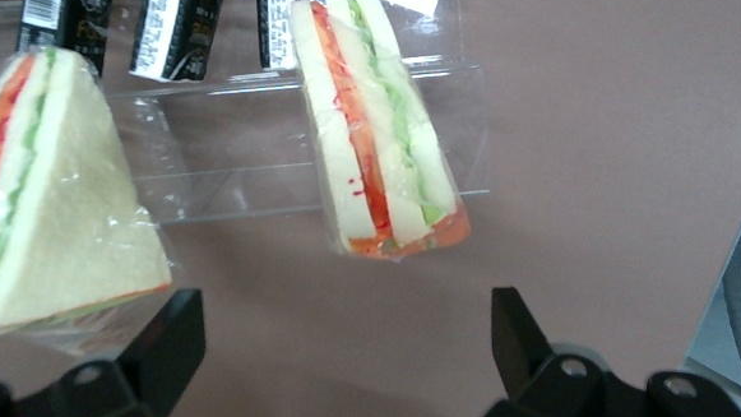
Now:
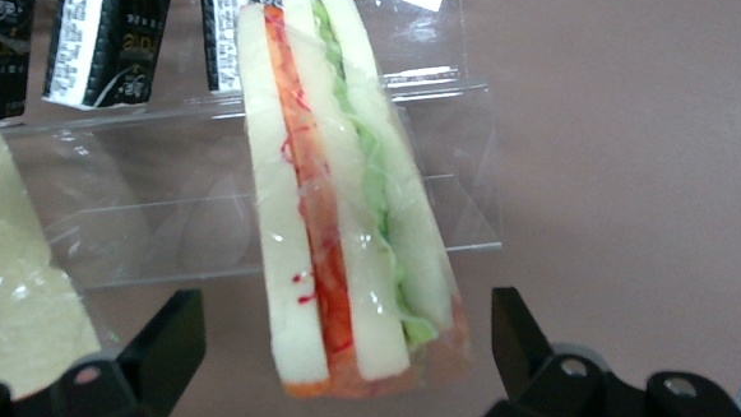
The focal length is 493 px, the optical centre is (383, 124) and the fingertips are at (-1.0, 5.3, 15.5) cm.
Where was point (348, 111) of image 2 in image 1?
[380, 76]
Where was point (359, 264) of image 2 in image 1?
[392, 174]
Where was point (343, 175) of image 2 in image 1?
[378, 118]
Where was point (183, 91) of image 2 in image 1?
[226, 71]
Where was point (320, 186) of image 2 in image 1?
[363, 126]
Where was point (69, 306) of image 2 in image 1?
[150, 235]
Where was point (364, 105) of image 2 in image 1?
[391, 72]
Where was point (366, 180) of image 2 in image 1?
[395, 122]
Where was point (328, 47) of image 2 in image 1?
[362, 32]
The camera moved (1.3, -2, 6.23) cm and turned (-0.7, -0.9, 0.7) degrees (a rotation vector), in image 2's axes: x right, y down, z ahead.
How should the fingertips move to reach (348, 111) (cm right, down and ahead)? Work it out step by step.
Match in image 1: (380, 76)
Lens distortion: small
Without the rotation = (380, 76) rotated by (0.7, 0.9, -0.7) degrees = (387, 70)
Disparity in y = 70 - 111 = -41 px
Pixels from centre = 70 - 124 = -54 px
Depth = (focal length * move down - pixels from centre * move ahead) / disparity = (493 * (-2) - (-54) * 6.23) / (-41) = (-986 - (-336.42)) / (-41) = -649.58 / (-41) = 15.8 cm
Right of the camera = (x - centre x) * depth / focal length = (348 - 383) * 15.8 / 493 = -1.1 cm
Down from the camera = (y - centre y) * depth / focal length = (111 - 124) * 15.8 / 493 = -0.4 cm
From the fingertips = (right, down, depth) - fingertips = (-1.1, -0.4, 15.8) - (-1.0, 5.3, 15.5) = (-0.1, -5.7, 0.3) cm
Between the fingers? no
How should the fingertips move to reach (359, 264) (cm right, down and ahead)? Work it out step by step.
Match in image 1: (392, 174)
Lens distortion: small
Without the rotation = (392, 174) rotated by (0.7, 0.9, -0.7) degrees = (400, 168)
Disparity in y = 168 - 264 = -96 px
Pixels from centre = 168 - 124 = 44 px
Depth = (focal length * move down - pixels from centre * move ahead) / disparity = (493 * (-2) - 44 * 6.23) / (-96) = (-986 - 274.12) / (-96) = -1260.12 / (-96) = 13.1 cm
Right of the camera = (x - centre x) * depth / focal length = (359 - 383) * 13.1 / 493 = -0.6 cm
Down from the camera = (y - centre y) * depth / focal length = (264 - 124) * 13.1 / 493 = 3.7 cm
From the fingertips = (right, down, depth) - fingertips = (-0.6, 3.7, 13.1) - (-1.0, 5.3, 15.5) = (0.4, -1.6, -2.4) cm
Between the fingers? no
